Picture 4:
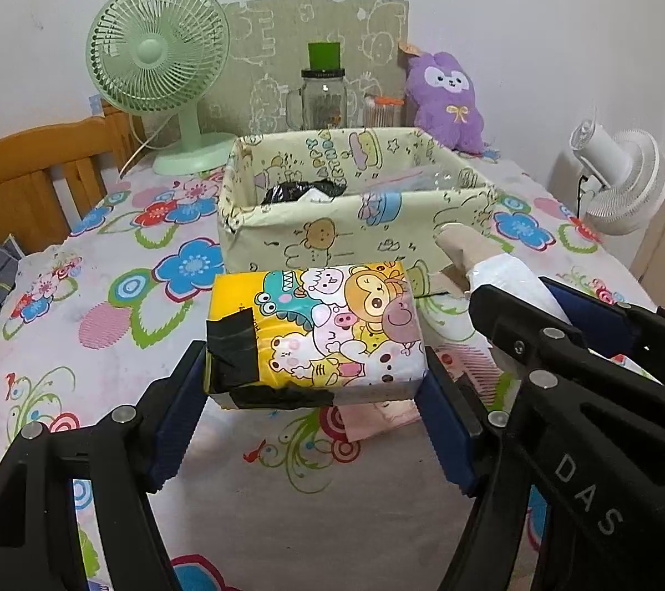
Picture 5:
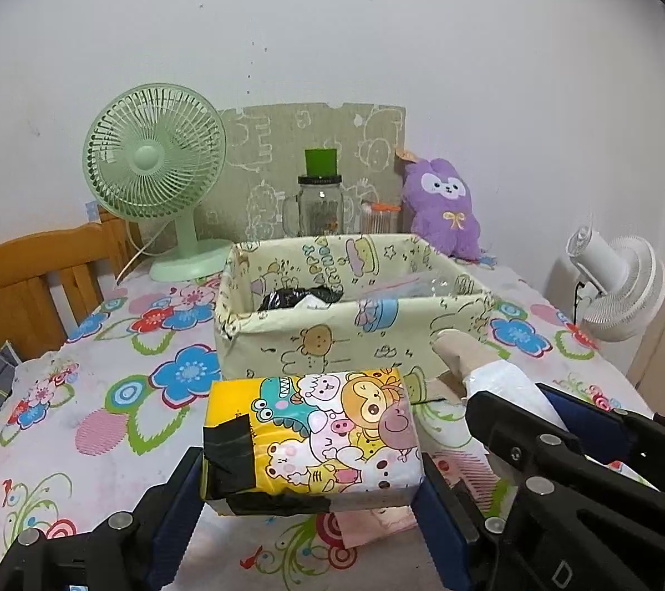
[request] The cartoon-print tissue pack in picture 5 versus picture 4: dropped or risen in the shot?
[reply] Dropped
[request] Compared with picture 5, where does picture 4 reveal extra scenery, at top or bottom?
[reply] Bottom
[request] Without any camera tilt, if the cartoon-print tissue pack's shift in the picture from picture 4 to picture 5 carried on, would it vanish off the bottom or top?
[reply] Bottom
